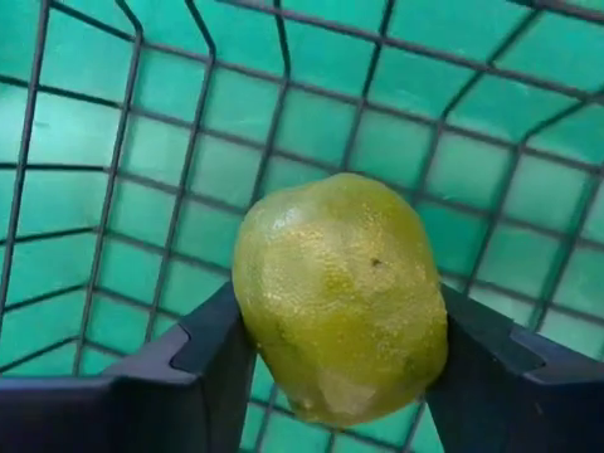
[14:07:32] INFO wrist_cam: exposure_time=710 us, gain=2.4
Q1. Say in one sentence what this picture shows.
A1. A yellow-green, citrus-like fruit sits between two dark gripper fingers, with a dark wire grid and a green surface behind it.

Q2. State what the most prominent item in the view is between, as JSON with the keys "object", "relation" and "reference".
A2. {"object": "yellow-green fruit", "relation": "between", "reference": "dark gripper fingers"}

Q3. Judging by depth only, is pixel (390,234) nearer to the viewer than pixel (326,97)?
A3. Yes.

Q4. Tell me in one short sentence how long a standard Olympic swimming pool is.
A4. A standard Olympic swimming pool is 50 metres long.

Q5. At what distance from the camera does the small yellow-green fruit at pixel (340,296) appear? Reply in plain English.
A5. About 3.0 in.

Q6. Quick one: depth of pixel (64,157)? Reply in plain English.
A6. Estimated at 6.6 in.

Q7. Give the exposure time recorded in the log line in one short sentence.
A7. The exposure time was 710 us.

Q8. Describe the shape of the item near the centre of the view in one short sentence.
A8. It is roughly round and a bit lumpy.

